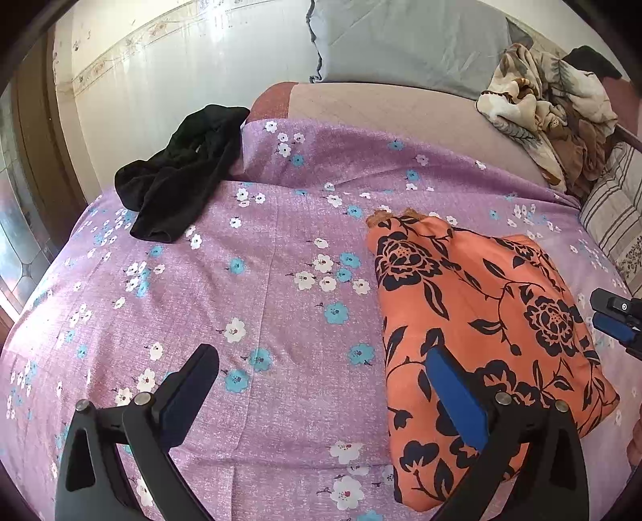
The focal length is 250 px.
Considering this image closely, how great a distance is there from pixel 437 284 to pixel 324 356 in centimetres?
11.1

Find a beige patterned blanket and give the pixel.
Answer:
(542, 100)

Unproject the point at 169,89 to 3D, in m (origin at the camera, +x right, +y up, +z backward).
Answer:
(-0.471, 0.582, -0.492)

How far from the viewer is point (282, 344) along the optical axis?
8.31 inches

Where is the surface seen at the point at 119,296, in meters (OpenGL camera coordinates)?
(-0.270, -0.028, -0.250)

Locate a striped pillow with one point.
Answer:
[614, 213]

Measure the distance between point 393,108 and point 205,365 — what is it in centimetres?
48.0

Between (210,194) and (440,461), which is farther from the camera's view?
(210,194)

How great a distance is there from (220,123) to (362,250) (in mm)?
393

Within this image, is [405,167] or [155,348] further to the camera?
[405,167]

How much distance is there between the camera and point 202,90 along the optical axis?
0.515 meters

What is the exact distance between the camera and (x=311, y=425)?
158 mm

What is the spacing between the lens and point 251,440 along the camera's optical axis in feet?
0.484

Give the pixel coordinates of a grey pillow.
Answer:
[401,40]

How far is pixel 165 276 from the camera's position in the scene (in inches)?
10.86

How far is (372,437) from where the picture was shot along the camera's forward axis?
149 mm

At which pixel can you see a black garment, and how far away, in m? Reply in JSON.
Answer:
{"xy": [181, 184], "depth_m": 0.356}

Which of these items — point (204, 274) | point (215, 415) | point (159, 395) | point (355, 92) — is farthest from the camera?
point (355, 92)

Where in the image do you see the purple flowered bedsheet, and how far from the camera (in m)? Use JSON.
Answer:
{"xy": [261, 281], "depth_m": 0.266}

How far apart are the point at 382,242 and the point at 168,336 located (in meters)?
0.239

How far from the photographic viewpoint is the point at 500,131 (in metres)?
0.347

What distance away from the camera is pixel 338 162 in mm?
400
